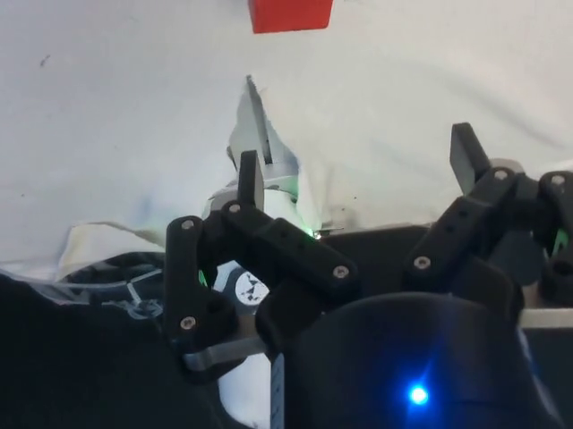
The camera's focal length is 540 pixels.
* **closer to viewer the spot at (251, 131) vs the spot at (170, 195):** the spot at (251, 131)
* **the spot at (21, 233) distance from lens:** 655 millimetres
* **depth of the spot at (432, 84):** 512 millimetres
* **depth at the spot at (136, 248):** 696 millimetres
